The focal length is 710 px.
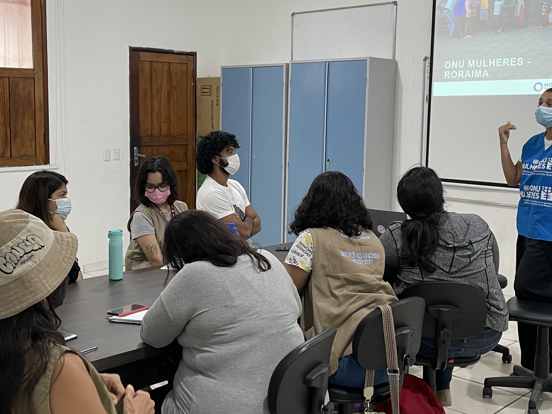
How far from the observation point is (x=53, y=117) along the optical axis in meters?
6.00

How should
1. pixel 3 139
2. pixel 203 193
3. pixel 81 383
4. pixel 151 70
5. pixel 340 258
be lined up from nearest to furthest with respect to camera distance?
pixel 81 383
pixel 340 258
pixel 203 193
pixel 3 139
pixel 151 70

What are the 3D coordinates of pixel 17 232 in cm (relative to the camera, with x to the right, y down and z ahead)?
(-53, 5, 144)

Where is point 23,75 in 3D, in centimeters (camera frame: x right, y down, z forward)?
(-208, -108, 575)

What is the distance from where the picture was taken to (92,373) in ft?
4.86

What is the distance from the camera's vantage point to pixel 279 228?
6.43m

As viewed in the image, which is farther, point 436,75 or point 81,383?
point 436,75

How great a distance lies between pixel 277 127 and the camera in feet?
20.7

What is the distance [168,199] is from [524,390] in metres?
2.15

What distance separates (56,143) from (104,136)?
0.50 meters

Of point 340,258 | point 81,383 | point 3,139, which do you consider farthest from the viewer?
point 3,139

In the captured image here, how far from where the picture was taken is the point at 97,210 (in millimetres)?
6409

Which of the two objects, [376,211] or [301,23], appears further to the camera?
[301,23]

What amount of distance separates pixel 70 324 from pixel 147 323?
1.41 feet

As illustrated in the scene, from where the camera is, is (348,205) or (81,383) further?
(348,205)

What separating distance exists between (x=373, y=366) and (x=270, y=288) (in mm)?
626

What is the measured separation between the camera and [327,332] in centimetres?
215

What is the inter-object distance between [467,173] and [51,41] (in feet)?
11.8

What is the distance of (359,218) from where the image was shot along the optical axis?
2629mm

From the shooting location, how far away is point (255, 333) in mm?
2040

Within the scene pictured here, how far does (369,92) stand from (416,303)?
3.33 metres

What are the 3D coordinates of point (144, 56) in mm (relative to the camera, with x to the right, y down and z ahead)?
(-1249, -1422, 6651)

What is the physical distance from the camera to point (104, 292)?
285 cm
